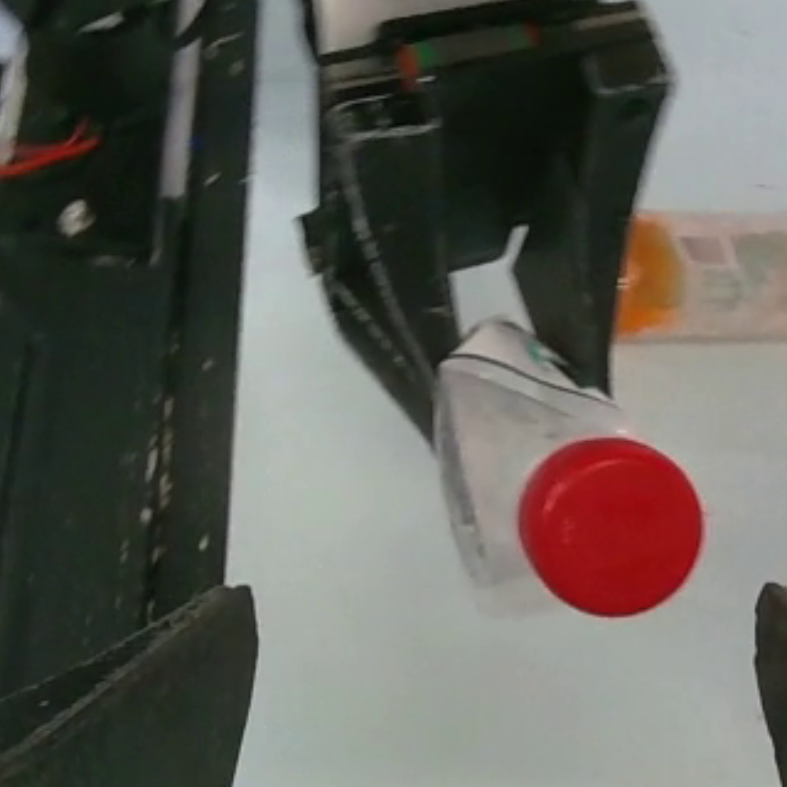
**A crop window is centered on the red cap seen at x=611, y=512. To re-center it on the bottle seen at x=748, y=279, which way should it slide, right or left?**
Right

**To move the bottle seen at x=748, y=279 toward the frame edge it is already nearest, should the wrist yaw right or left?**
Left

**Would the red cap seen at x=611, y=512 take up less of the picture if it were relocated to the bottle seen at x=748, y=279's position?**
Yes

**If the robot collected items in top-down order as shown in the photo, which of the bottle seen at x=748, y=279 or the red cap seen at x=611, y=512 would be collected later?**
The red cap

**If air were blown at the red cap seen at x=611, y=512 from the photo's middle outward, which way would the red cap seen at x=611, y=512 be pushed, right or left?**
Right

